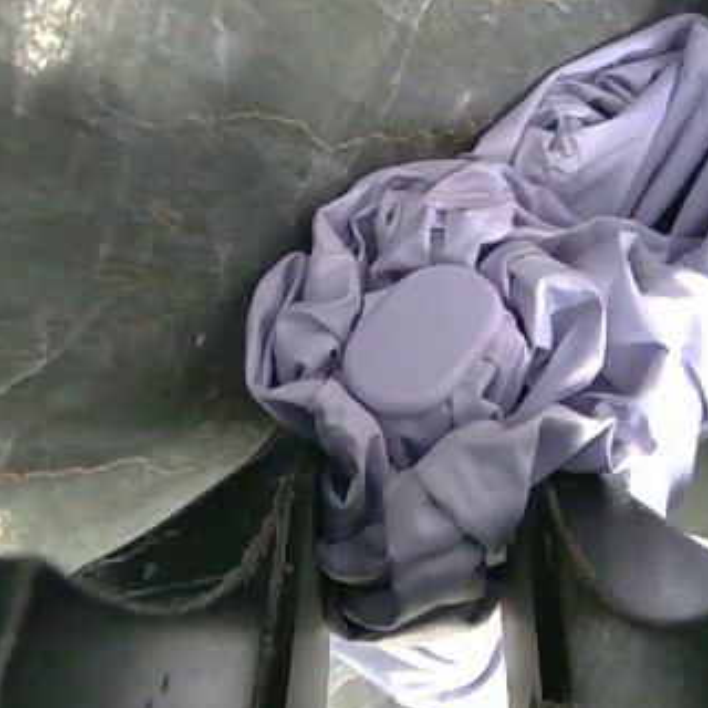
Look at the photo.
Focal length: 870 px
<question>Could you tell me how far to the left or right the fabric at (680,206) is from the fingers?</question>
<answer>5.0 cm to the right, roughly.</answer>
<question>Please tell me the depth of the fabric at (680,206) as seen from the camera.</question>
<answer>The depth is 16.6 cm.</answer>
